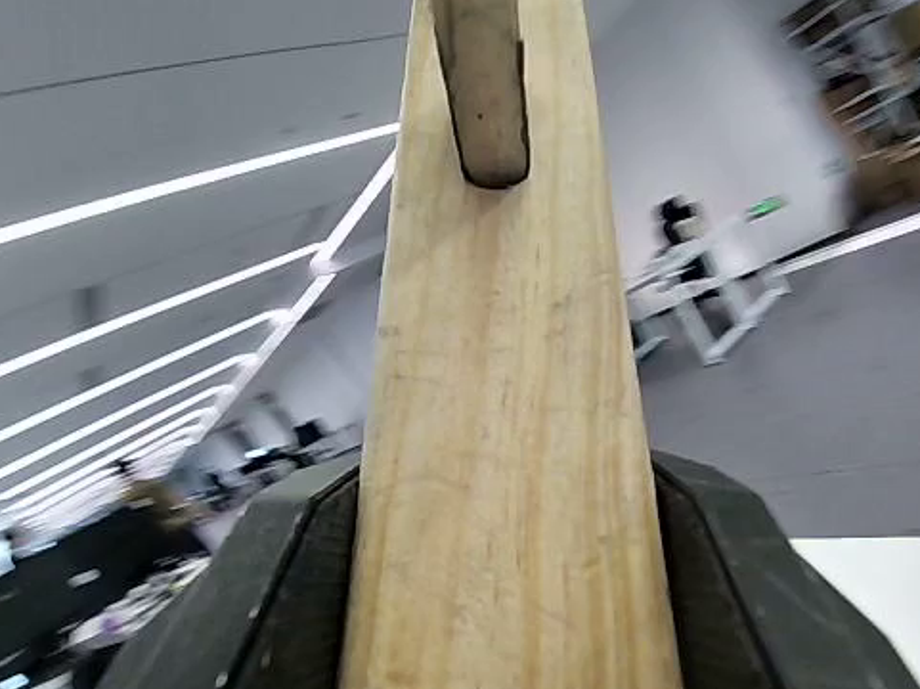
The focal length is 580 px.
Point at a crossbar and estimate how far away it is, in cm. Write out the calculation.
Position in the image: (477, 52)
Edges: (441, 65), (523, 58)
Apparent size = √((523 − 441)² + (65 − 58)²) = 82 px
Actual size ≈ 1.3 cm
Distance = focal length × actual size / apparent size = 580 × 1.3 / 82 = 9.2 cm
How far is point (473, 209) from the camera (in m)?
0.101
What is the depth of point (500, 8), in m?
0.085
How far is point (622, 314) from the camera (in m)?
0.092
